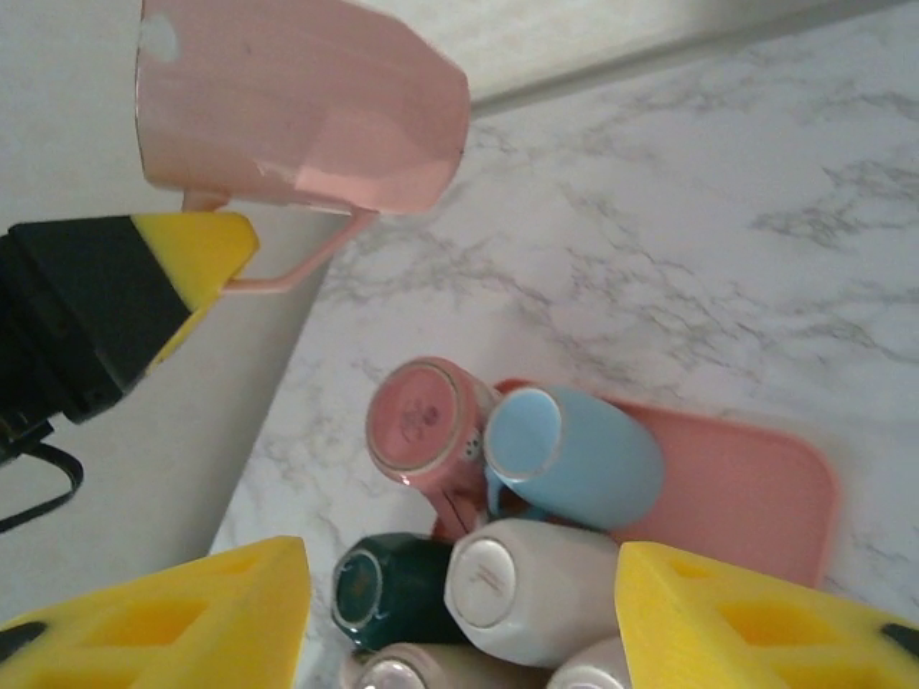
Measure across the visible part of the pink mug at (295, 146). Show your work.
Real span: about 10.9 cm
Endpoints: (140, 146), (464, 146)
Span in the image = 464 - 140 = 324 px
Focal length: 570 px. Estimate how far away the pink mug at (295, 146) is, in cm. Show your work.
Depth = focal length * real span / span in the image = 570 * 10.9 / 324 = 19.2 cm
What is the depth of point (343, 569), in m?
0.367
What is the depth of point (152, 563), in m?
0.710
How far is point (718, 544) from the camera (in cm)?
33.1
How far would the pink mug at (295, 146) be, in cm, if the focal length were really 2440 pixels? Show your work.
Depth = focal length * real span / span in the image = 2440 * 10.9 / 324 = 82.1 cm
